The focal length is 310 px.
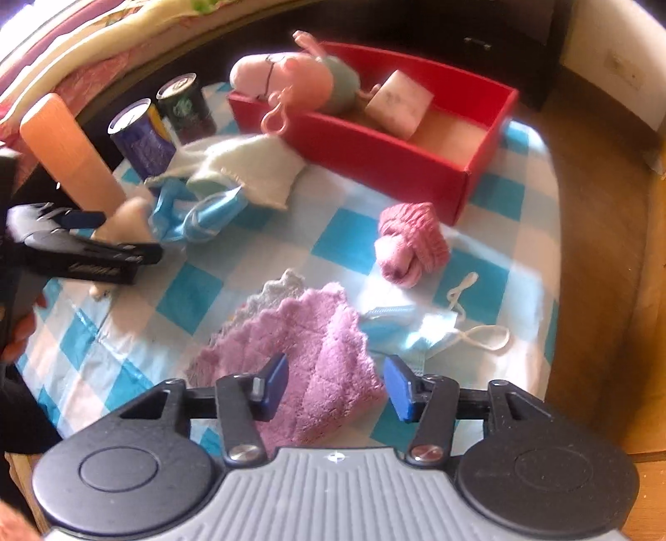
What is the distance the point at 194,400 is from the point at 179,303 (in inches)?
7.95

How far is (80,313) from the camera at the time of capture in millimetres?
262

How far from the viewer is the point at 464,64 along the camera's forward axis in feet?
2.60

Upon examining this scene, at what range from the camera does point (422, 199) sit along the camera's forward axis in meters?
0.25

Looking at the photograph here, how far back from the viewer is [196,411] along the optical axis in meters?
0.08

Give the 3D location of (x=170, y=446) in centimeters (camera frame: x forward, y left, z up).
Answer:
(5.2, 3.4, -3.3)

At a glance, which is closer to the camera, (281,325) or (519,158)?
(281,325)

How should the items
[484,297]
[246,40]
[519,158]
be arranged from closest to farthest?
[484,297] → [519,158] → [246,40]

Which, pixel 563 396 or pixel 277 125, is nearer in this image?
pixel 277 125

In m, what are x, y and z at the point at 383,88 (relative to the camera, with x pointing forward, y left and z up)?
(0.302, -0.055, 0.232)

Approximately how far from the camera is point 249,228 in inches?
11.15

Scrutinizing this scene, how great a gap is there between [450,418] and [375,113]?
1.034 feet

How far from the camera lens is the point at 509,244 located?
244 millimetres

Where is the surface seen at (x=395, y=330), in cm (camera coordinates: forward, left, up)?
(21.0, -4.1, -2.8)

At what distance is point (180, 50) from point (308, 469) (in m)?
0.73

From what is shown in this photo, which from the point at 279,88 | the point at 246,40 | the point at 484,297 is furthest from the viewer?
the point at 246,40

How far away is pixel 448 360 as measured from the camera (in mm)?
212

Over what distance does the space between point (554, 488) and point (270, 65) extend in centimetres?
34.6

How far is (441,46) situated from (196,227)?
1077 millimetres

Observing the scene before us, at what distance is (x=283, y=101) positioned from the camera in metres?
0.25

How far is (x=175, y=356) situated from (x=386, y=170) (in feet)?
0.79

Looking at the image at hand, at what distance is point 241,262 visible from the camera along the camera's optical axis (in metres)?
0.27

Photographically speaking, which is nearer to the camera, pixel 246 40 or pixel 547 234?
pixel 547 234
